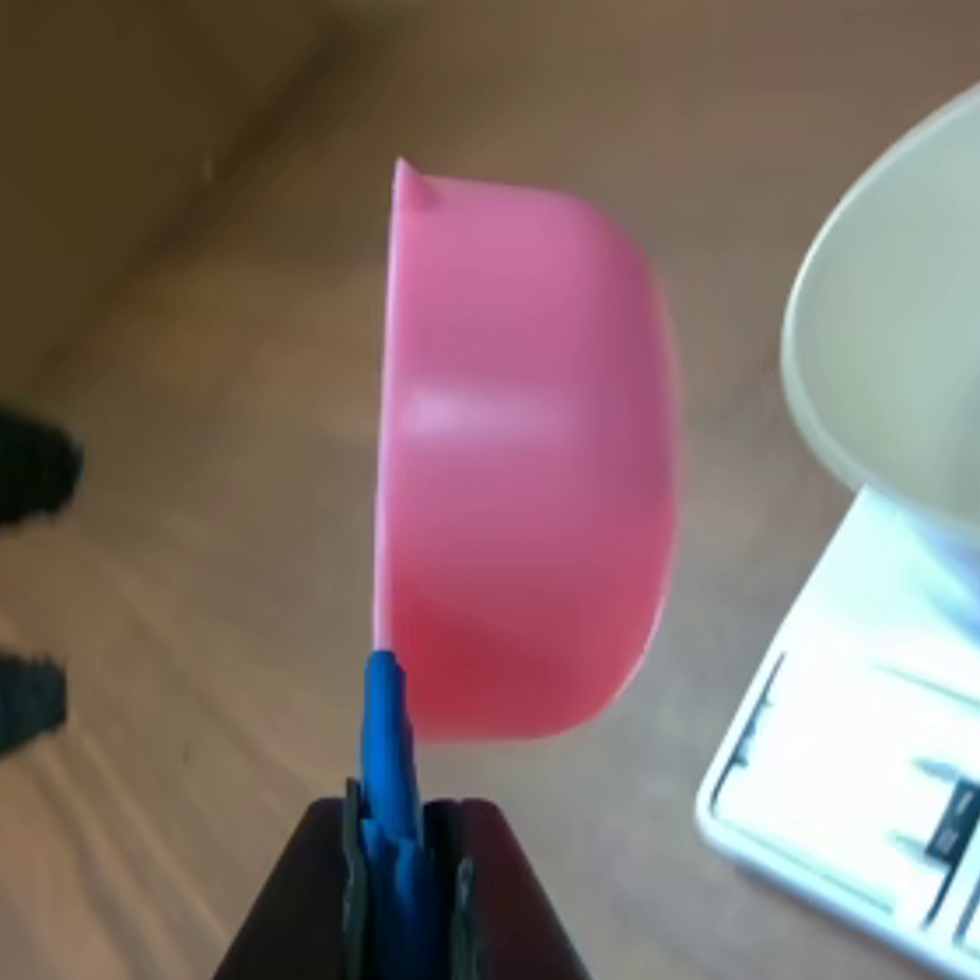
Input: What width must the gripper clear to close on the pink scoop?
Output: about 2.8 cm
